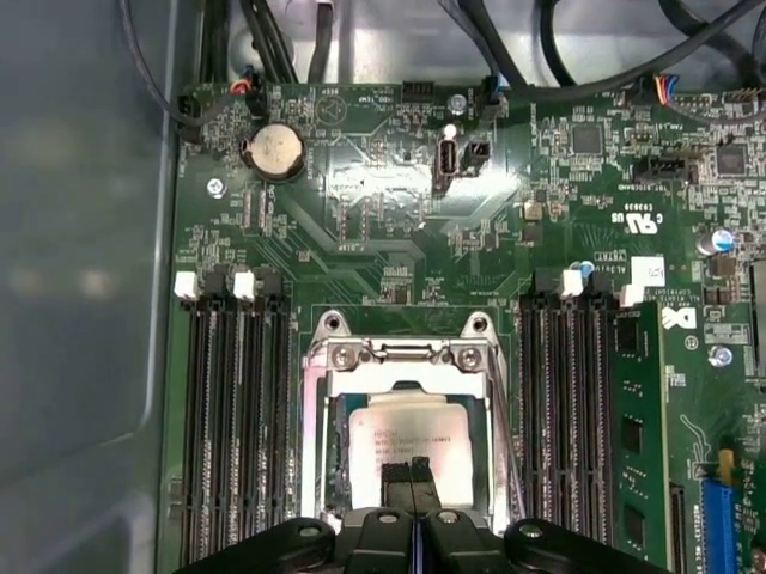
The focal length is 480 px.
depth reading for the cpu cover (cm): 17.4
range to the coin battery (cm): 18.1
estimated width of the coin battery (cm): 2.2
